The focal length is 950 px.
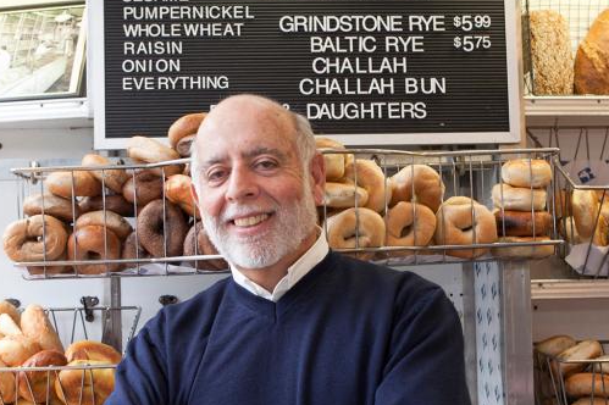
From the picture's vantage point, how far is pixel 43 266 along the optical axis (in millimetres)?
1885

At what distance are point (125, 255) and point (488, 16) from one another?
1084mm

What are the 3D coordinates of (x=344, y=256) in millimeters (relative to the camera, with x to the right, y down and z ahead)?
(75, 102, 1761)

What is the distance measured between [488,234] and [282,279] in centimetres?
49

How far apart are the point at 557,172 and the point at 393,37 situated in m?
0.55

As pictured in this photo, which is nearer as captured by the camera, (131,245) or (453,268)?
(131,245)

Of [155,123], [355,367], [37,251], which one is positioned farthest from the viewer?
[155,123]

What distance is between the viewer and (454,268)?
8.12 ft

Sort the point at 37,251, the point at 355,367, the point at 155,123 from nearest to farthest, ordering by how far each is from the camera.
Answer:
the point at 355,367 → the point at 37,251 → the point at 155,123

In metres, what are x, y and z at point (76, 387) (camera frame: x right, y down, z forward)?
(-0.47, 0.38, 1.93)

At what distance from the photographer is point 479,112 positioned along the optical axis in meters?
2.33

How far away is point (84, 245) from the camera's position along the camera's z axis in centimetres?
188

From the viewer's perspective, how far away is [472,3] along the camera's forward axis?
92.7 inches

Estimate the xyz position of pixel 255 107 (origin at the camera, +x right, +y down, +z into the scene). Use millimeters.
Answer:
(-83, -161, 1634)

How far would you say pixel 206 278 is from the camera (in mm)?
2426

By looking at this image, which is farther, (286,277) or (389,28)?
(389,28)

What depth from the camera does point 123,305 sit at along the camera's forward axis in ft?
7.89

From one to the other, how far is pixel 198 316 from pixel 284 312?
0.17 metres

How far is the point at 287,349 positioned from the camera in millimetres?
1592

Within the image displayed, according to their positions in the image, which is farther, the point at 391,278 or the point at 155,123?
the point at 155,123

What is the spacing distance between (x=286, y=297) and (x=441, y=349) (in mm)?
289

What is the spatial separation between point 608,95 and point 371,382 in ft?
4.03

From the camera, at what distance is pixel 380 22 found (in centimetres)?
234
